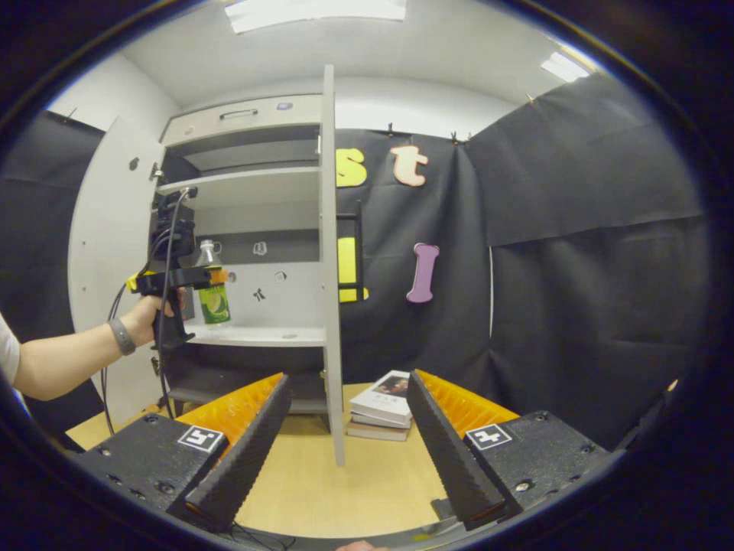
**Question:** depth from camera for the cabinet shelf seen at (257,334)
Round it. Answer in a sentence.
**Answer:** Measured from the camera, the cabinet shelf seen at (257,334) is 56 centimeters away.

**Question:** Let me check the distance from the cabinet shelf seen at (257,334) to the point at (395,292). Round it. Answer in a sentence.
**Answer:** Measured point to point, the cabinet shelf seen at (257,334) and the point at (395,292) are 64 centimeters apart.

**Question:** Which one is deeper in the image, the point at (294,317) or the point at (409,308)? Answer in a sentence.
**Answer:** Of the pair the point at (409,308) and the point at (294,317), the one farther out is the point at (409,308).

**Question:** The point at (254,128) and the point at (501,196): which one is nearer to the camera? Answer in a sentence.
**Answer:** The nearer to the camera, of the point at (254,128) and the point at (501,196), is the point at (254,128).

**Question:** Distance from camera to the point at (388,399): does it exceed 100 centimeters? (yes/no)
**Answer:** no

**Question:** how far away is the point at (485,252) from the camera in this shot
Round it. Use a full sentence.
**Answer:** The distance from the camera to the point at (485,252) comes out to 109 centimeters.

